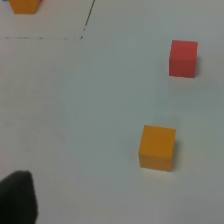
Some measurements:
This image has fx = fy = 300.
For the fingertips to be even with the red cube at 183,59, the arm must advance 33.6 cm.
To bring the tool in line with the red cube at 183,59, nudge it right.
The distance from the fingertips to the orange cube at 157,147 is 23.7 cm.
